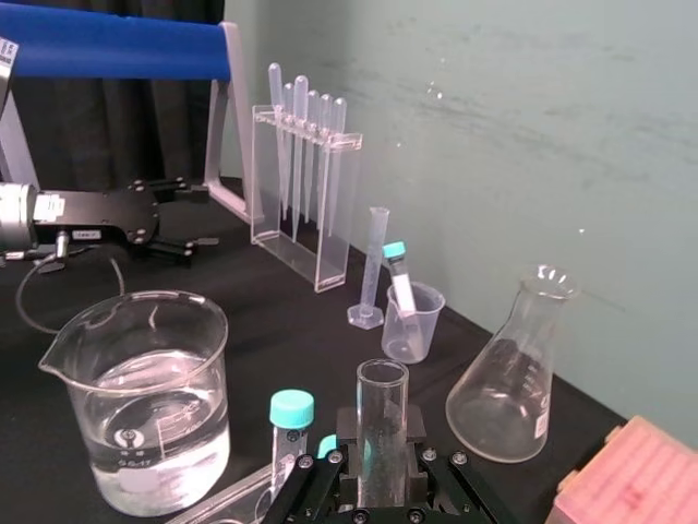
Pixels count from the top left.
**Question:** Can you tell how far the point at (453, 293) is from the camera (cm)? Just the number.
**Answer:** 86.7

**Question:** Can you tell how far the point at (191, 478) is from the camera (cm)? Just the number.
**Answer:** 27.0

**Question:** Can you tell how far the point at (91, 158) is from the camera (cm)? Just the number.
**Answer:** 101.0

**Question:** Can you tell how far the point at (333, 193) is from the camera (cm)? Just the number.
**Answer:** 47.8

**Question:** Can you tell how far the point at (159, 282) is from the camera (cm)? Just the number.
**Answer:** 51.3

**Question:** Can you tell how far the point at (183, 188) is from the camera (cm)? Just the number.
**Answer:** 44.1

